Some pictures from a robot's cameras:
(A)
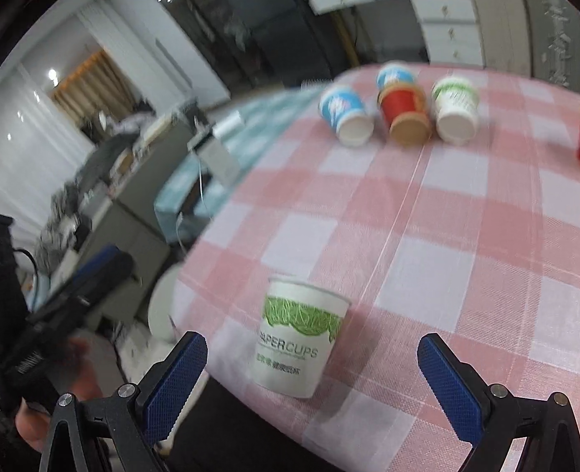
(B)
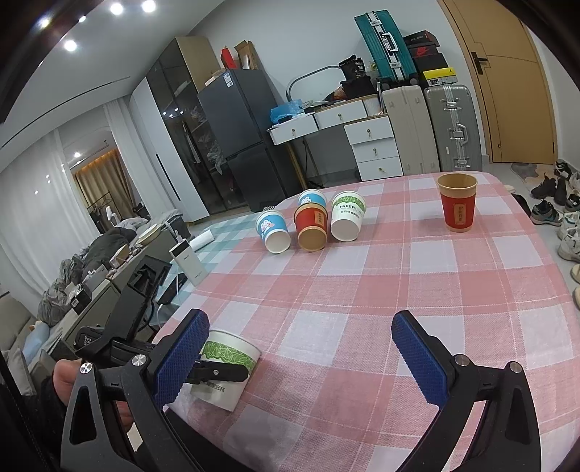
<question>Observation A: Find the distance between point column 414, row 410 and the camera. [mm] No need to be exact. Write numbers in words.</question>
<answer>One hundred forty-seven millimetres.</answer>
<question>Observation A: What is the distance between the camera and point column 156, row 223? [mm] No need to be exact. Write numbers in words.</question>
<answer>One thousand fifty-seven millimetres.</answer>
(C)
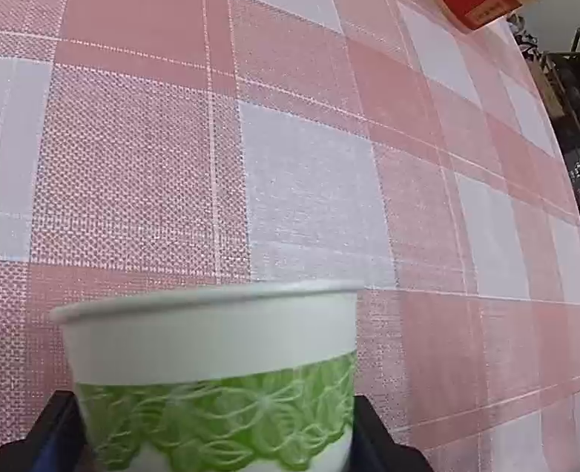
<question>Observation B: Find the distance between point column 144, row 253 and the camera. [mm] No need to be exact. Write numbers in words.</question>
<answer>Nine hundred ninety-three millimetres.</answer>
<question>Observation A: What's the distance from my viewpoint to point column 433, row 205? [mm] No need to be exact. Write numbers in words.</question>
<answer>Two hundred forty-six millimetres.</answer>
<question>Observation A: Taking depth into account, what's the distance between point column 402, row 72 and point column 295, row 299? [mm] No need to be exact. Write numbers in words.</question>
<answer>Three hundred ninety-eight millimetres.</answer>
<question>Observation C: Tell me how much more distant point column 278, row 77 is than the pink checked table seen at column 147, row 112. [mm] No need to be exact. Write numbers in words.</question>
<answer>Forty-eight millimetres.</answer>
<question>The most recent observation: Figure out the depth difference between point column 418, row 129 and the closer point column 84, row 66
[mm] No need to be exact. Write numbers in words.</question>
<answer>One hundred thirteen millimetres.</answer>
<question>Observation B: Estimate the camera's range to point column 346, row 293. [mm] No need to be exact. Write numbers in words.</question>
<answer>Three hundred fourteen millimetres.</answer>
